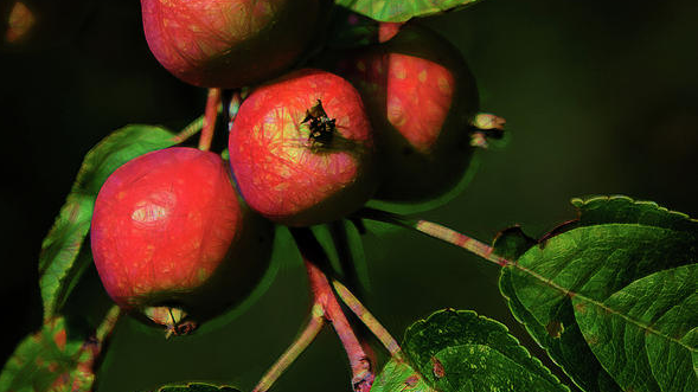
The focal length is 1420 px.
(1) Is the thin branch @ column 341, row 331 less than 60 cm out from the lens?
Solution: Yes
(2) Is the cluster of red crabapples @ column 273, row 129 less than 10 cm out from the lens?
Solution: No
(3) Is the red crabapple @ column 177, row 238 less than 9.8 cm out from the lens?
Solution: No
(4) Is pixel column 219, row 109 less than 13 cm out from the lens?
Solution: No
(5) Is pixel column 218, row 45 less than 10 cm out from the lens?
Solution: No
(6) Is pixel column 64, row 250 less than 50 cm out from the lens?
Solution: Yes
